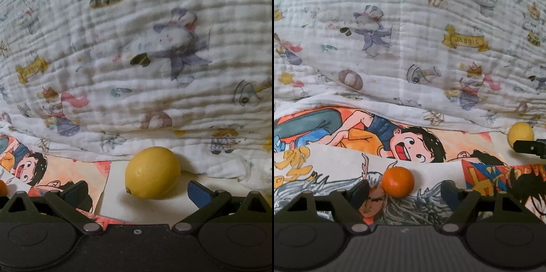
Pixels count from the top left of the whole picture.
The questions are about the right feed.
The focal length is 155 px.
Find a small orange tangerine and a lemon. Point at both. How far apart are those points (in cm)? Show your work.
Small orange tangerine: pixel (398, 181), depth ≈ 15.0 cm
Lemon: pixel (521, 135), depth ≈ 22.6 cm
Gap across the image ≈ 22.6 cm
Depth gap = 22.6 - 15.0 = 7.6 cm
Distance = sqrt(gap across the image^2 + depth gap^2) = sqrt(22.6^2 + 7.6^2) = 23.8 cm
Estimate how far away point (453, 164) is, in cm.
20.0
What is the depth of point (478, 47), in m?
0.167
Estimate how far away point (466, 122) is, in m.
0.250
